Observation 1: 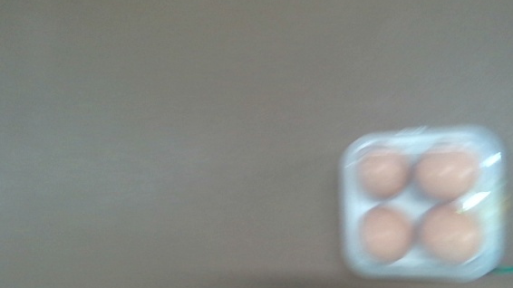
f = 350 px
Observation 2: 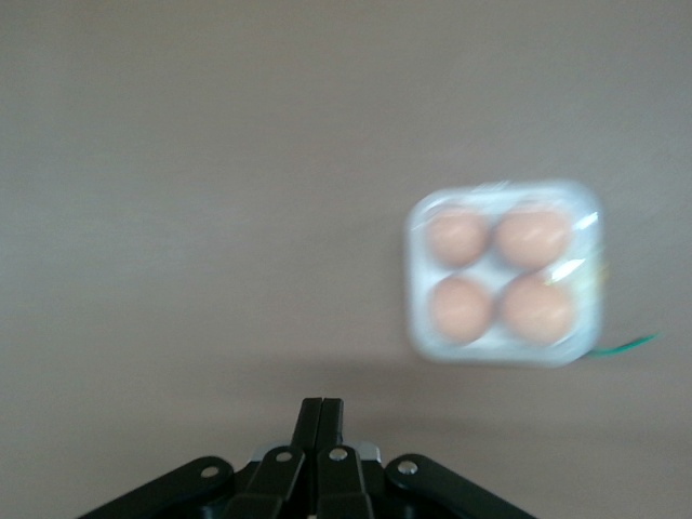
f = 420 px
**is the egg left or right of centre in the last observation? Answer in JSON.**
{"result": "right"}

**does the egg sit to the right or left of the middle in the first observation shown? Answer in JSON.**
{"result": "right"}

